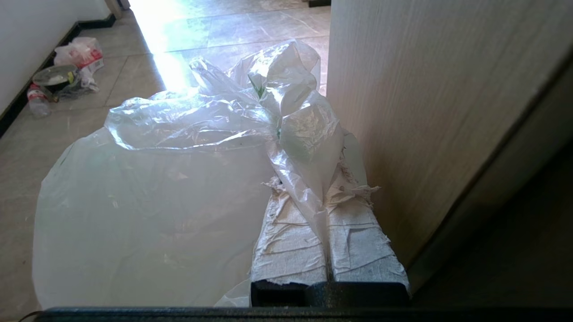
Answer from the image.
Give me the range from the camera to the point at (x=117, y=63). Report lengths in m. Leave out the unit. 1.45
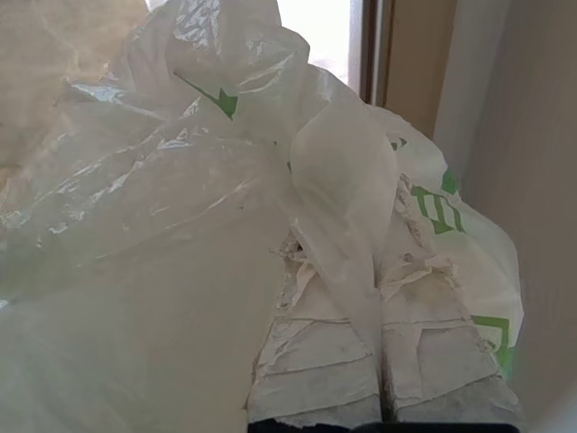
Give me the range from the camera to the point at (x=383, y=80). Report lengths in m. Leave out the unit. 0.64
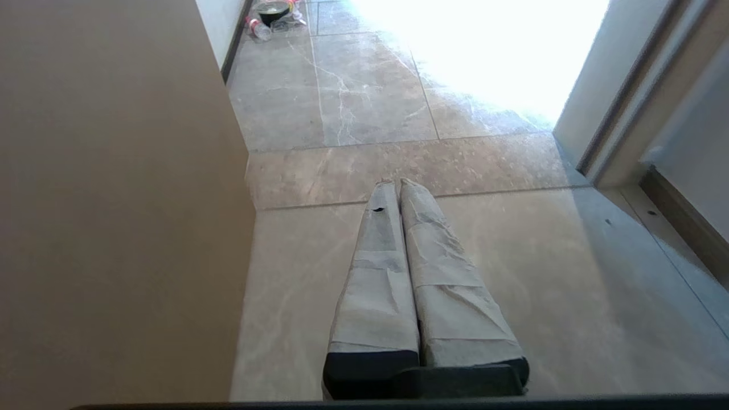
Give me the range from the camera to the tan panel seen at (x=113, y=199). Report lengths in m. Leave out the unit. 0.42
